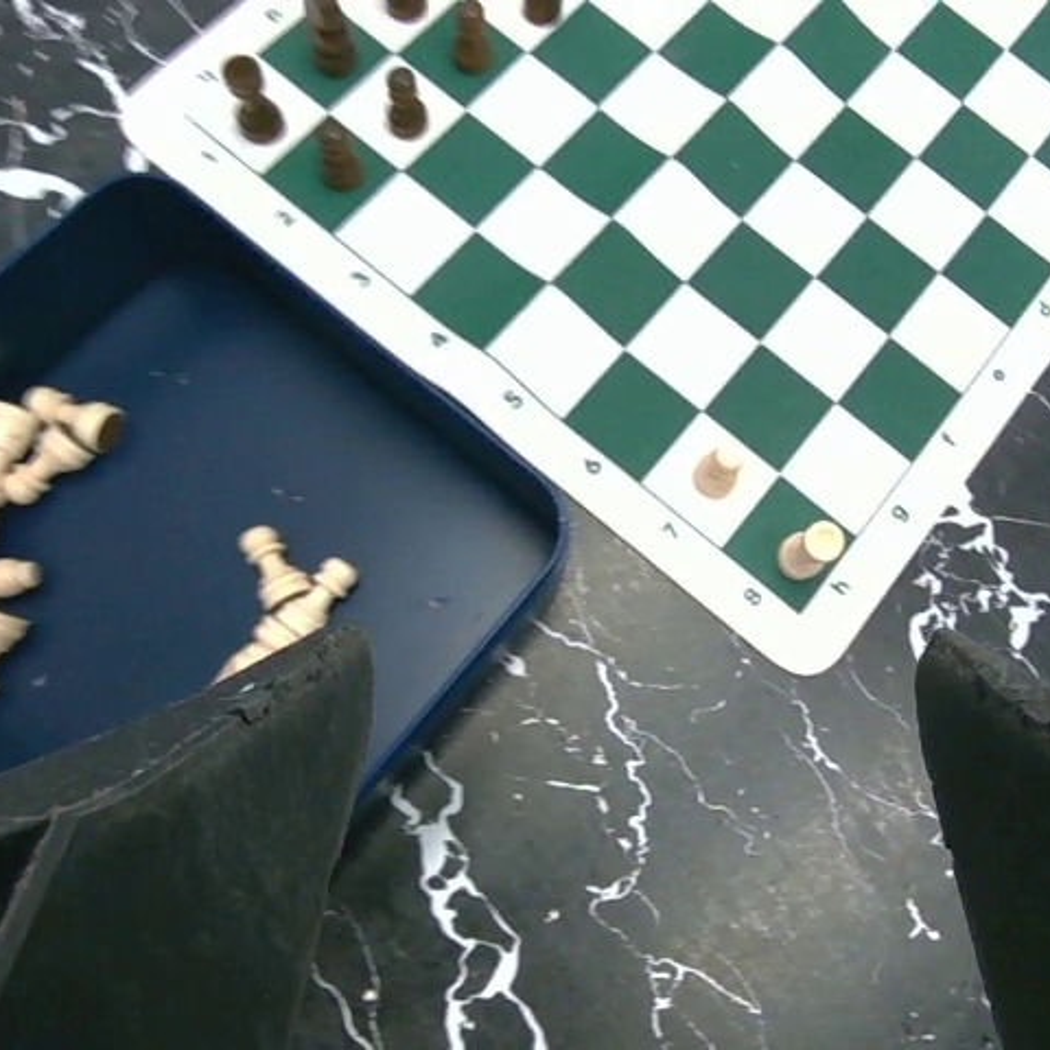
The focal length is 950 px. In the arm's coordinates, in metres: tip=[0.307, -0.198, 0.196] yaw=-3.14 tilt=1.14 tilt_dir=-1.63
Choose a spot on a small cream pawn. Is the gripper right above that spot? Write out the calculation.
Small cream pawn: pixel (812, 547)
Going straight down, the gripper lands at: (574, 721)
Offset right in the image ≈ 0.075 m
Offset up in the image ≈ 0.056 m
Image right, in the arm's axes = (cos(yaw), sin(yaw)) = (cos(-3.14), sin(-3.14)) = (-1.000, -0.002)
Image up, in the arm's axes = (-sin(yaw), cos(yaw)) = (0.002, -1.000)
Move = offset right · image right + offset up · image up = 0.075 · (-1.000, -0.002) + 0.056 · (0.002, -1.000) = (-0.075, -0.056) m
Target = tip + move = (0.307, -0.198) + (-0.075, -0.056) = (0.232, -0.254) m
Distance to move = √((-0.075)² + (-0.056)²) = 0.094 m
Lined up (within 0.02 m)? 0.094 ≥ 0.02, so no
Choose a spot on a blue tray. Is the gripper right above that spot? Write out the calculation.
Blue tray: pixel (289, 436)
Going straight down, the gripper lands at: (574, 721)
Offset right in the image ≈ -0.102 m
Offset up in the image ≈ 0.096 m
Image right, in the arm's axes = (cos(yaw), sin(yaw)) = (cos(-3.14), sin(-3.14)) = (-1.000, -0.002)
Image up, in the arm's axes = (-sin(yaw), cos(yaw)) = (0.002, -1.000)
Move = offset right · image right + offset up · image up = -0.102 · (-1.000, -0.002) + 0.096 · (0.002, -1.000) = (0.102, -0.096) m
Target = tip + move = (0.307, -0.198) + (0.102, -0.096) = (0.409, -0.294) m
Distance to move = √(0.102² + (-0.096)²) = 0.140 m
Lined up (within 0.02 m)? 0.140 ≥ 0.02, so no
